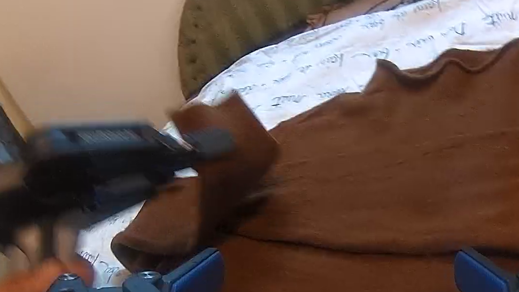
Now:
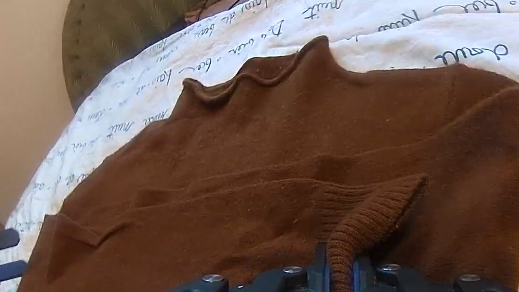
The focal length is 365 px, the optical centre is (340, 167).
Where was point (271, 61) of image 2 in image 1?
[469, 53]
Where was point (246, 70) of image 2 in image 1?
[448, 57]
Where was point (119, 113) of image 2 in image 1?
[281, 88]
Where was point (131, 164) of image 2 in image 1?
[321, 128]
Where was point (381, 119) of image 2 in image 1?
out of view
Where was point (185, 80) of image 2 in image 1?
[379, 60]
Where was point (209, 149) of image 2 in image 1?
[425, 117]
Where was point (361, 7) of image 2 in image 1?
out of view
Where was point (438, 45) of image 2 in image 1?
out of view
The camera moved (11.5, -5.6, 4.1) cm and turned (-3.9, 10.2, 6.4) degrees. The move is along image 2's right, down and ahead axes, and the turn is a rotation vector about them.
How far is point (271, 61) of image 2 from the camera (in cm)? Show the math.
In image 1: (469, 53)
Lens distortion: too large to triangulate
Depth by eye ≈ 30.3 cm
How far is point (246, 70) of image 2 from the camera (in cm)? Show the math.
In image 1: (448, 57)
Lens distortion: too large to triangulate
Depth by eye ≈ 31.1 cm
